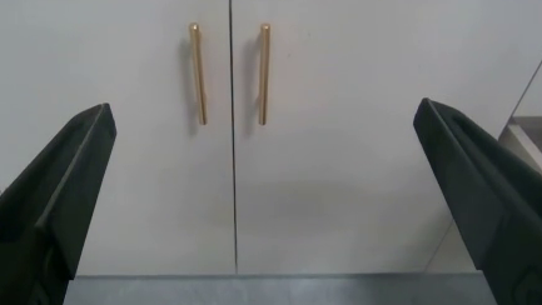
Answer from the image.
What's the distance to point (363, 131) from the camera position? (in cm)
62 cm

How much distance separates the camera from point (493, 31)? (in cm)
51 cm

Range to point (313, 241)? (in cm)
84 cm

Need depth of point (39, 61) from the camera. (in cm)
48 cm

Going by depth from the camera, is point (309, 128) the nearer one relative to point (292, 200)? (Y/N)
Y

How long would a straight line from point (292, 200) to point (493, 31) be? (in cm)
40 cm

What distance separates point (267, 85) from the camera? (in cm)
51 cm

